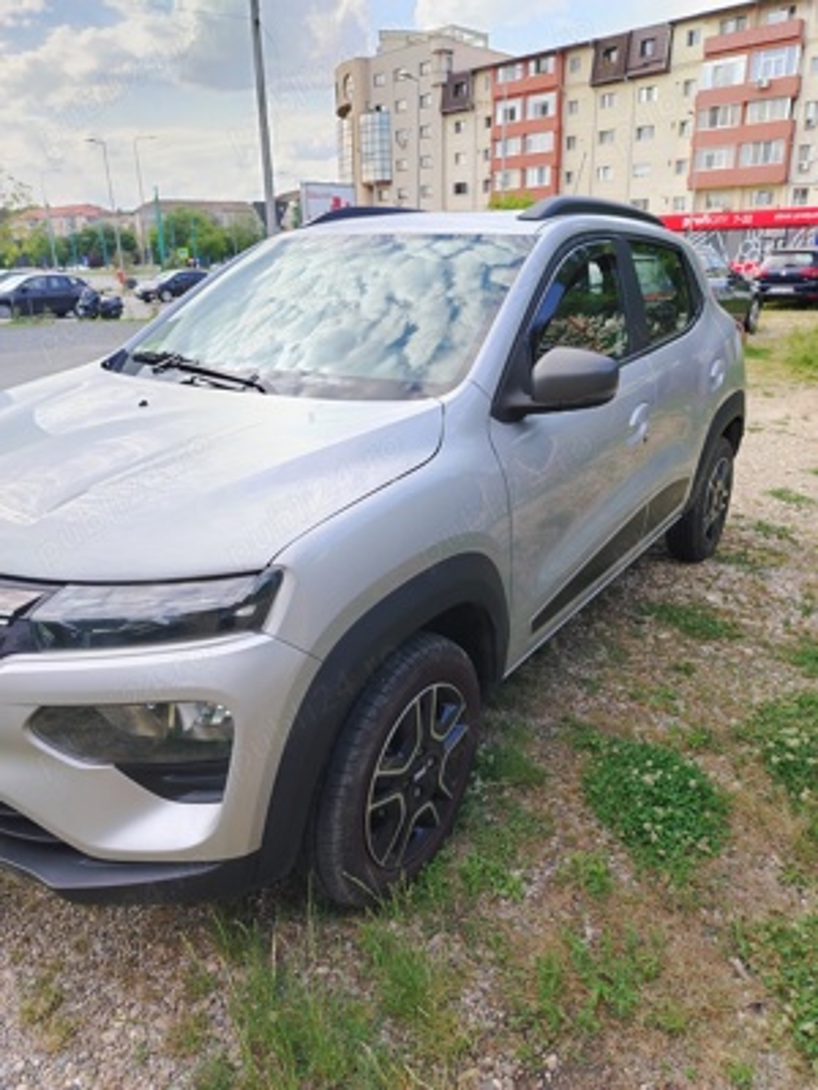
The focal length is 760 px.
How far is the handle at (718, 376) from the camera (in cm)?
309.1
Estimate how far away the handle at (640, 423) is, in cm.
241.1
